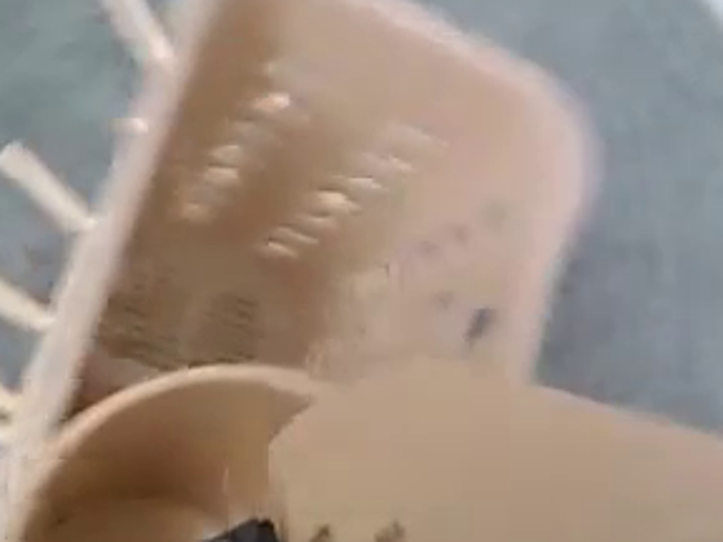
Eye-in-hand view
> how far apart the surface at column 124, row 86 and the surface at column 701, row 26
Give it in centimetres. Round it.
Best guess: 23 cm.
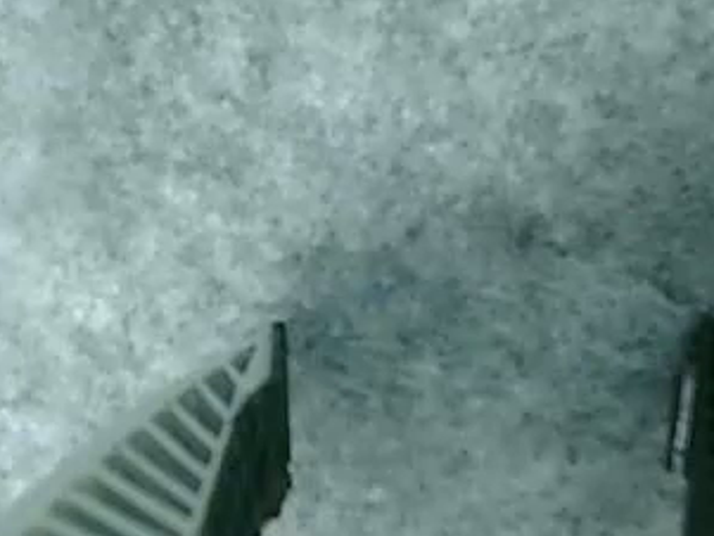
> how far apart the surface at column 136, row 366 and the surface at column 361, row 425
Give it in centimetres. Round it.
Best guess: 3 cm.
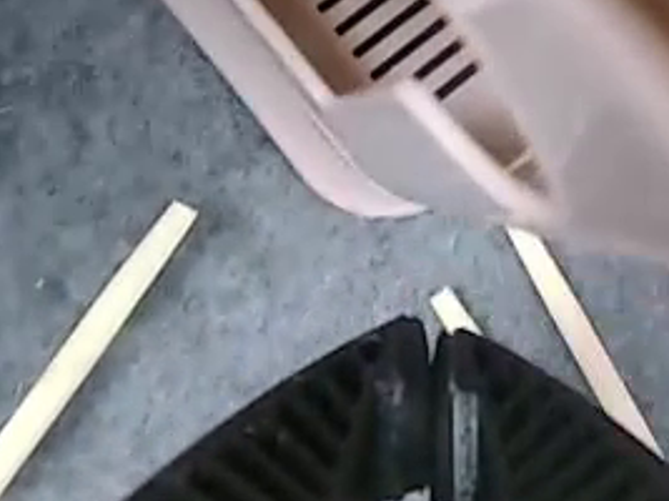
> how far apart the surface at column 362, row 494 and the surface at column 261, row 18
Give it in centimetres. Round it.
Best guess: 11 cm.
